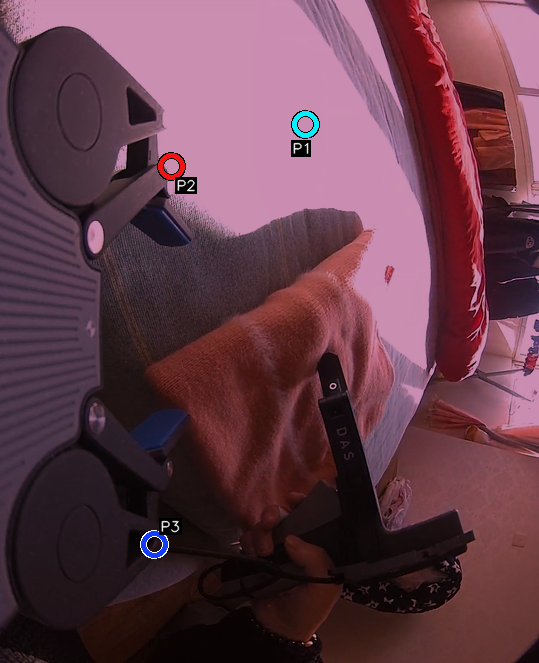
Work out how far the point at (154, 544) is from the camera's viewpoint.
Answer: 7.4 centimeters.
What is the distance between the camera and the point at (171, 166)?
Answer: 17.5 centimeters.
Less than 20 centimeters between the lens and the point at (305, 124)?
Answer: No.
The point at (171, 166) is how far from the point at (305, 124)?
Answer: 18.0 centimeters.
